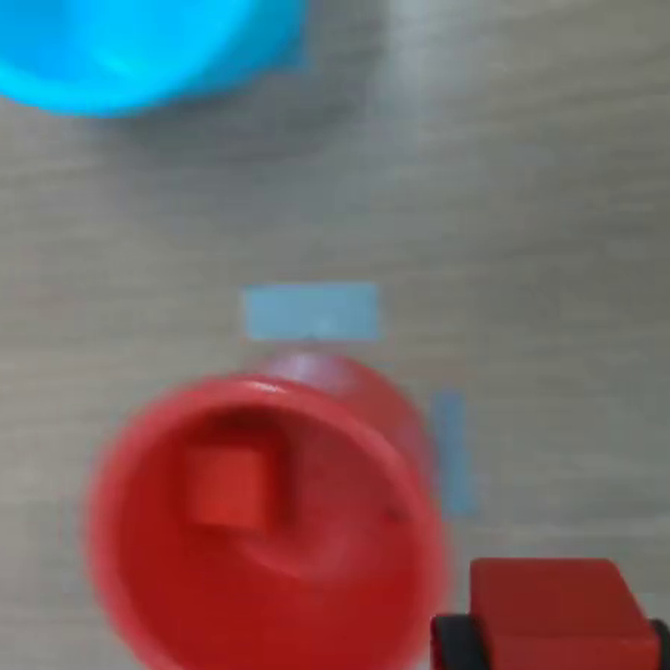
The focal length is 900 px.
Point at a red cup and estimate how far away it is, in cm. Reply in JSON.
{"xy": [267, 552], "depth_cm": 31.0}
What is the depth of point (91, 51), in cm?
27.4
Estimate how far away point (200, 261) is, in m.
0.29
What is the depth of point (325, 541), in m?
0.30
